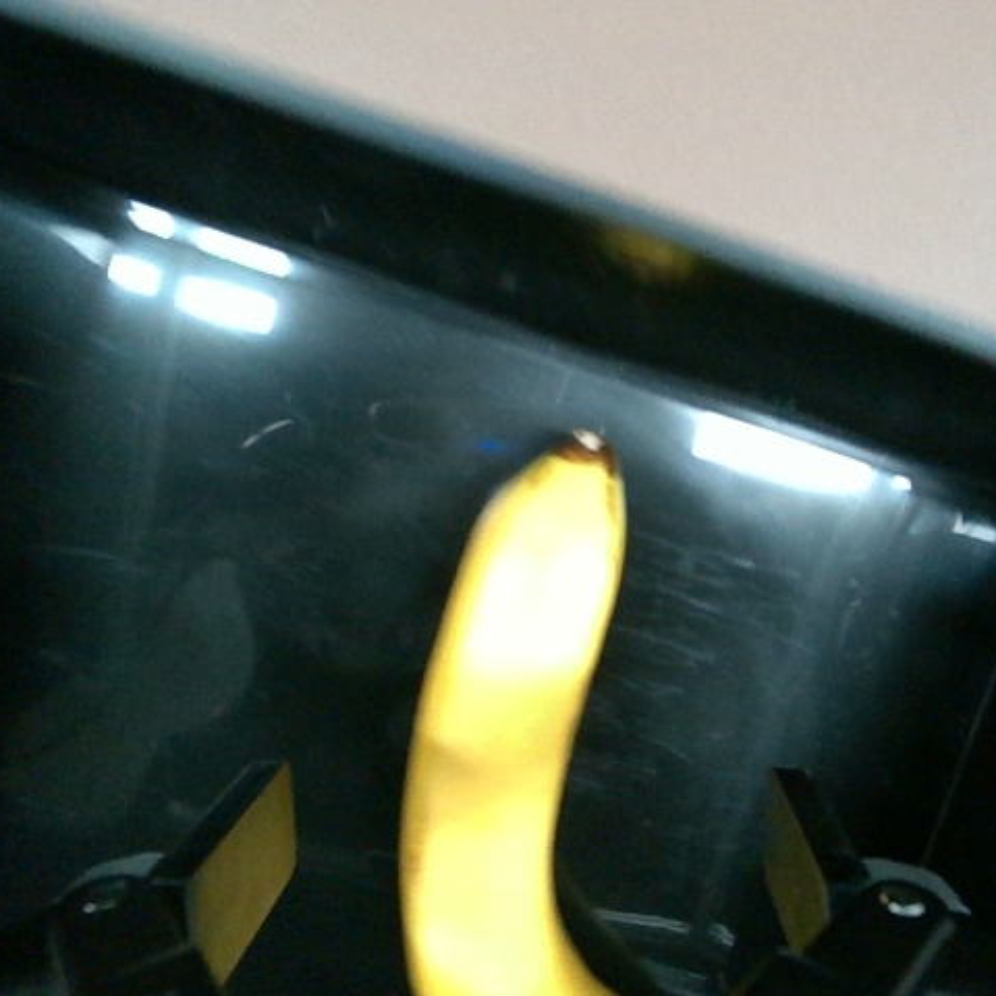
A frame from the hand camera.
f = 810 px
Quick one: in the hand's frame, is the banana @ (534, 592) up or down from the tool line, and how far (meters)? Positive means up.

0.042

By how much should the gripper move forward to bring its tips level with the banana @ (534, 592) (meters)?

0.017

